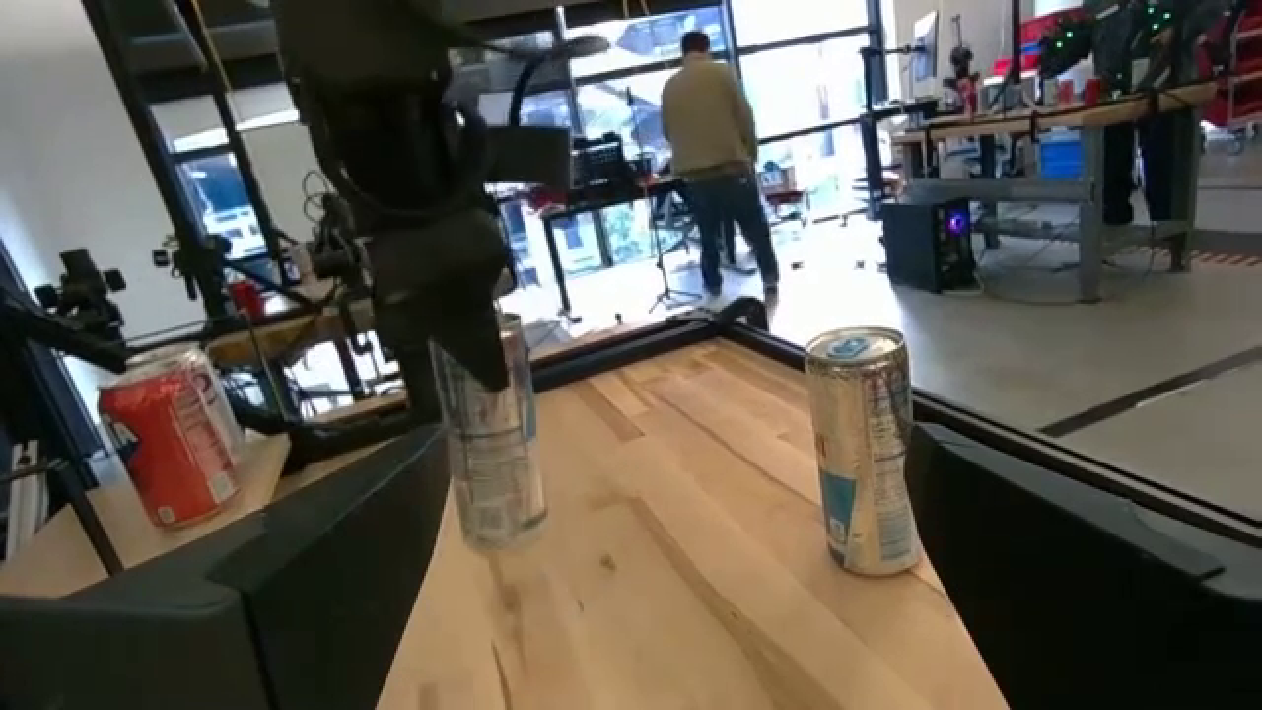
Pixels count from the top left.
Question: Moving straight at a fixed speed, which of the silver can at (856, 355) or the red can at (172, 446) would take the camera more seconds to touch? Format: JSON
Answer: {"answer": "the red can"}

Question: If a vertical line is drawn on the image halfway between the silver can at (856, 355) and the red can at (172, 446), is the silver can at (856, 355) to its right or left? Format: JSON
Answer: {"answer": "right"}

Question: If the silver can at (856, 355) and the red can at (172, 446) swapped places, which way would the red can at (172, 446) have to move across the image, left or right? Format: JSON
Answer: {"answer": "right"}

Question: Pulled directly away from the camera, would the red can at (172, 446) lead the way ahead of the silver can at (856, 355)? Format: JSON
Answer: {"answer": "yes"}

